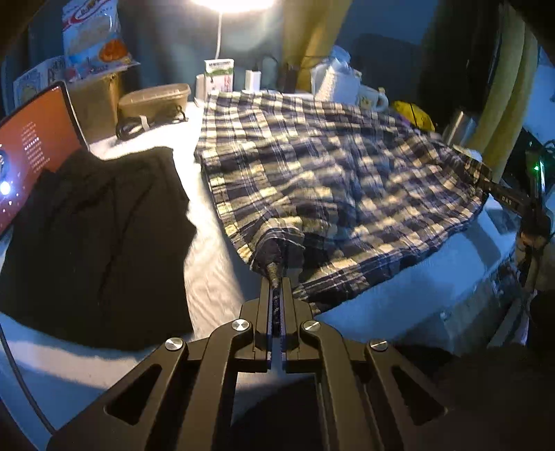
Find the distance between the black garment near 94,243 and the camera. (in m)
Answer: 0.160
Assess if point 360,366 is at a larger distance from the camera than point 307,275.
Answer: no
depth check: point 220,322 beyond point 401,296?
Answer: no
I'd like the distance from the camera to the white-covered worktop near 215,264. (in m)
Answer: 0.186
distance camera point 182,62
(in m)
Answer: 0.360
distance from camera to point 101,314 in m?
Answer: 0.122
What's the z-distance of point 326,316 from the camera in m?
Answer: 0.161
